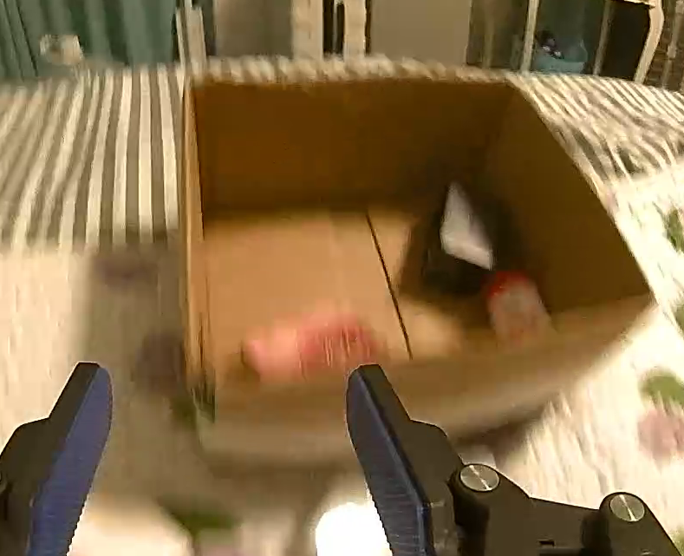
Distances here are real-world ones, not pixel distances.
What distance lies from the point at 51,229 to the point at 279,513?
235mm

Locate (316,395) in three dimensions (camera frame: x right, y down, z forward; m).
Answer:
(-0.008, 0.042, 0.187)

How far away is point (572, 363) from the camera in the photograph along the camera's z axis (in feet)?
0.773

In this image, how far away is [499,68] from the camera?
215.2 centimetres

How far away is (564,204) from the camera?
0.298 metres

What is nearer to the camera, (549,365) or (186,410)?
(549,365)

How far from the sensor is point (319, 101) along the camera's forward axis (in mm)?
306

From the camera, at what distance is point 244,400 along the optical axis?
0.586 ft

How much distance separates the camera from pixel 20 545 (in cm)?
5.8

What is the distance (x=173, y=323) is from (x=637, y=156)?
0.427m

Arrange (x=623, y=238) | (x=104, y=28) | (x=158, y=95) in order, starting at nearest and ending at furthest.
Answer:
(x=623, y=238), (x=158, y=95), (x=104, y=28)

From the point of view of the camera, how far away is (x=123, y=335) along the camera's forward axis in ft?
0.944

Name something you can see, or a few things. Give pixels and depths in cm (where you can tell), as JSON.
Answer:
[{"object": "open cardboard box", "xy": [567, 175], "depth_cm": 29.2}, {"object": "dark charger block", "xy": [454, 237], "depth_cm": 32.8}, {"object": "checked bedspread", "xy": [39, 166], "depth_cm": 36.8}, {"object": "red band", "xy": [508, 283]}]

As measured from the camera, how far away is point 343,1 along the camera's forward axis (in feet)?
5.260

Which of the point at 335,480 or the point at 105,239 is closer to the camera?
the point at 335,480

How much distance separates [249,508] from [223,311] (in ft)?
0.395

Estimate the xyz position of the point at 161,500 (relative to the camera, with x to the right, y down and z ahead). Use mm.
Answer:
(-85, 113, 239)

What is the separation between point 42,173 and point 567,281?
0.381 meters
